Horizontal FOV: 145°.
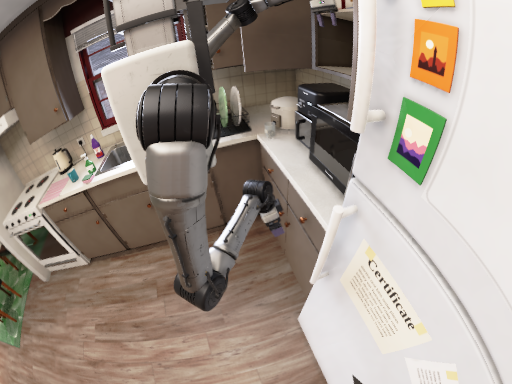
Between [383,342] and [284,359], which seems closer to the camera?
[383,342]

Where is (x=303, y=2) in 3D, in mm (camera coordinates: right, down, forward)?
(241, -962, 686)

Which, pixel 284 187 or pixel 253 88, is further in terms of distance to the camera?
pixel 253 88

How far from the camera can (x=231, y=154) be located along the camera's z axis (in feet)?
4.586

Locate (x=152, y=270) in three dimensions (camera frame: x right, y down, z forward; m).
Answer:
(-0.933, 0.707, 1.566)

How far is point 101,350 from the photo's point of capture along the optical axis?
938mm

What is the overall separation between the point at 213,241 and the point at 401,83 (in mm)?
1800

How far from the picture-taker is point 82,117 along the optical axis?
127.4 centimetres

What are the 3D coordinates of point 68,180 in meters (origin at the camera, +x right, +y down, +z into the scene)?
(-1.585, -0.097, 1.189)

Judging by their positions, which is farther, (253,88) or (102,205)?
(253,88)

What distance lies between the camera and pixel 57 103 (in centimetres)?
87.8

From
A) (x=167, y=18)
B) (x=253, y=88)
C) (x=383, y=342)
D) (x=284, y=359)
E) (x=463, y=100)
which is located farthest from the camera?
(x=253, y=88)

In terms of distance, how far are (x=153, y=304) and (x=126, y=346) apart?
17.95 inches

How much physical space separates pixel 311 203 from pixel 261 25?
883 mm

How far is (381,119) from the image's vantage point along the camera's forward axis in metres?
0.245

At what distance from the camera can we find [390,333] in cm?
30.1

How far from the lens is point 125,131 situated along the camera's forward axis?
31.6 cm

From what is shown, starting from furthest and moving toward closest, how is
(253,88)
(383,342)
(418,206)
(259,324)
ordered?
(253,88) > (259,324) > (383,342) > (418,206)

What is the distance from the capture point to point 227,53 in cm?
116.8

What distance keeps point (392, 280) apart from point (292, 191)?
73.5cm

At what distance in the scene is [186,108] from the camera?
0.221 m

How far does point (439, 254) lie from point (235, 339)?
1.376 meters

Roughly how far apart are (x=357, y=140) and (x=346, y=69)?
0.596 metres
